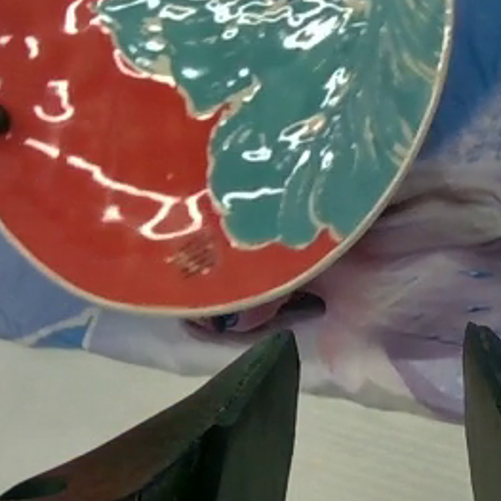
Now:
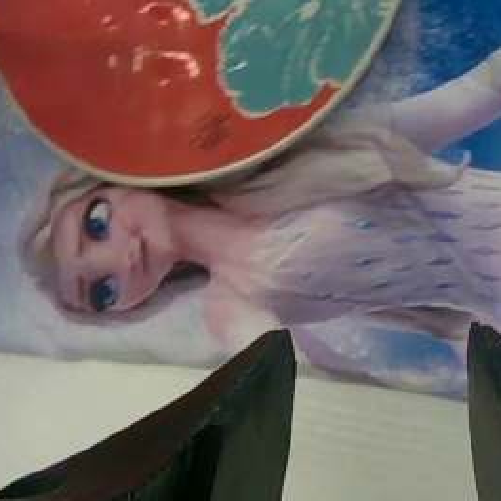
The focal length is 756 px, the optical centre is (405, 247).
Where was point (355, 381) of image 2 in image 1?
[454, 421]
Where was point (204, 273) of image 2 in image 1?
[321, 305]
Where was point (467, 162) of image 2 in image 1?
out of view
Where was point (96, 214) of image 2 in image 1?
hidden
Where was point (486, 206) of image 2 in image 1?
out of view
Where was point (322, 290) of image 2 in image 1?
[430, 331]
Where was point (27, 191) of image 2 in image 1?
hidden
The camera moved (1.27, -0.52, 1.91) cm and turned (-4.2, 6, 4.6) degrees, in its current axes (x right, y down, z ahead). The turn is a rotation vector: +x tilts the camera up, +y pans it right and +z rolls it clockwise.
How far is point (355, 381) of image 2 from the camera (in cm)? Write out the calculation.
In image 1: (454, 421)
Lens distortion: small
Without the rotation = (454, 421) rotated by (4.2, -6, -4.6) degrees = (386, 362)
Shift in x = 386 − 355 = 31 px
Pixels from centre = 386 − 405 = -19 px
Depth = (focal length × move right − pixels from centre × move ahead) / shift = (756 × 1.27 − (-19) × 1.91) / 31 = (960.12 − (-36.29)) / 31 = 996.41 / 31 = 32.1 cm
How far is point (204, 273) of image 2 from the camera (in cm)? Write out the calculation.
In image 1: (321, 305)
Lens distortion: small
Without the rotation = (321, 305) rotated by (4.2, -6, -4.6) degrees = (243, 260)
Shift in x = 243 − 204 = 39 px
Pixels from centre = 243 − 405 = -162 px
Depth = (focal length × move right − pixels from centre × move ahead) / shift = (756 × 1.27 − (-162) × 1.91) / 39 = (960.12 − (-309.42)) / 39 = 1269.54 / 39 = 32.6 cm
